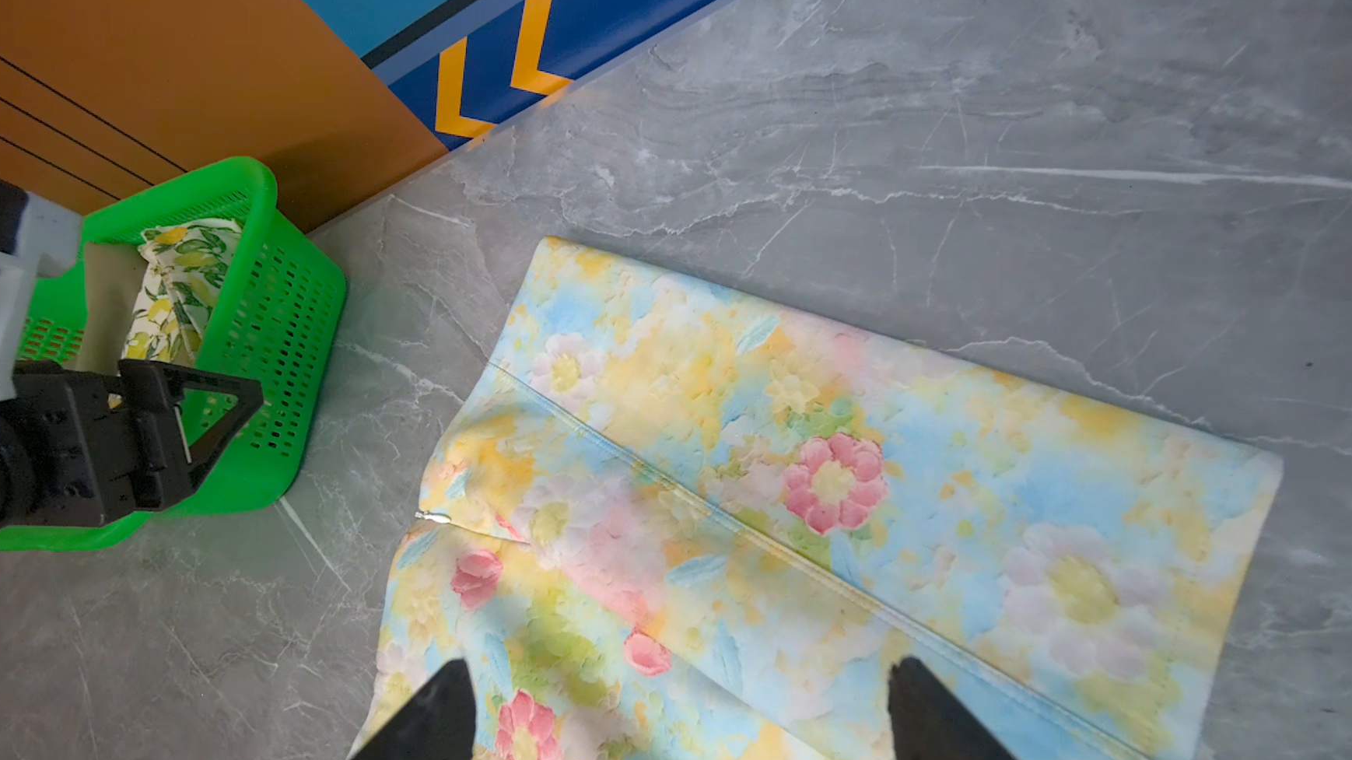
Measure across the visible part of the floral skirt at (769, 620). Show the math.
Actual span ≈ 38.4 cm
Opposite edges: (411, 528), (1198, 731)
Span in the image = √((1198 - 411)² + (731 - 528)²) = 813 px
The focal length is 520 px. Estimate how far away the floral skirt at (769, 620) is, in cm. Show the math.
Depth = focal length · actual span / span in the image = 520 · 38.4 / 813 = 24.6 cm
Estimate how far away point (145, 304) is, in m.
0.43
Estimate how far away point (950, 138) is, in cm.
29.1
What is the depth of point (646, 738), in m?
0.24
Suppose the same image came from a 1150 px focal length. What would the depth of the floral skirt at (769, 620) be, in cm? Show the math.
Depth = focal length · actual span / span in the image = 1150 · 38.4 / 813 = 54.3 cm
